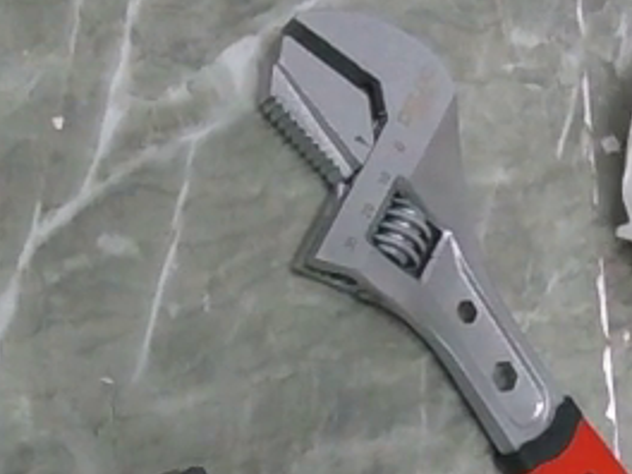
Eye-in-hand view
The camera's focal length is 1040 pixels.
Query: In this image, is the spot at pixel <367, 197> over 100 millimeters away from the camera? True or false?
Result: True.
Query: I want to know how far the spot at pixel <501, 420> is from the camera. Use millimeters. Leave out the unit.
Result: 271
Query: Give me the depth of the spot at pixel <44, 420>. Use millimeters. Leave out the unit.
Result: 235
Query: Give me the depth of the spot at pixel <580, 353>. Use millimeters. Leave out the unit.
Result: 302
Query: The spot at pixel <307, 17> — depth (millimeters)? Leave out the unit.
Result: 267
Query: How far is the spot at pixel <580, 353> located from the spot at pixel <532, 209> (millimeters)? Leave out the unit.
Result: 45
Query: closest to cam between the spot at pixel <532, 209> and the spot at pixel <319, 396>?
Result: spot at pixel <319, 396>
